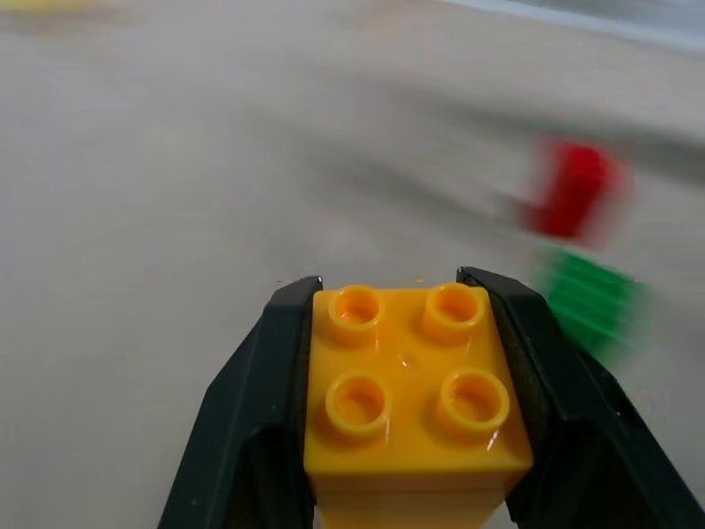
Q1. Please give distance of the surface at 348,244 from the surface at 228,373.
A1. It's about 0.155 m.

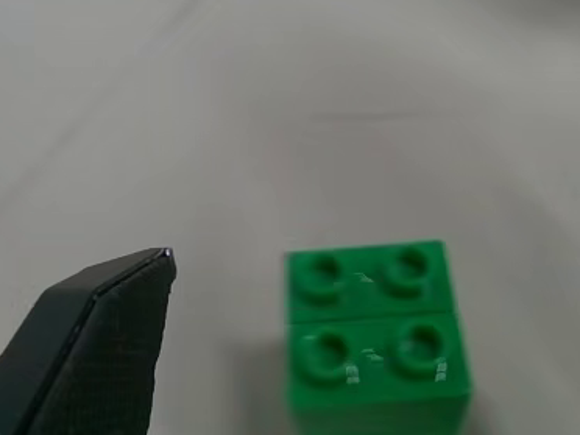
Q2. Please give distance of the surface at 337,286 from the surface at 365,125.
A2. It's about 0.082 m.

